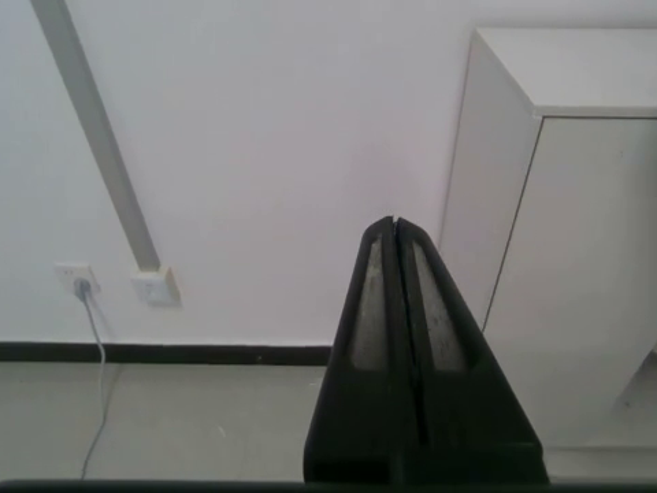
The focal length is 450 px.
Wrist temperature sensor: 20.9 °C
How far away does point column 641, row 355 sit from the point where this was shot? 511mm
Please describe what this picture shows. The picture shows a black gripper in front of a pale wall with a grey strip, electrical fittings and a plugged-in cable, with a white cabinet standing to the right.
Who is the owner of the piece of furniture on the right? The photo does not reveal who owns it.
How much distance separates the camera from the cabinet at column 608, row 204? 368mm
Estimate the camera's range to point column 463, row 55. 528mm
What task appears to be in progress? No clear task is evident.
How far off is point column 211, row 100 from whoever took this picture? 583mm
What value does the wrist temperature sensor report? 20.9 °C
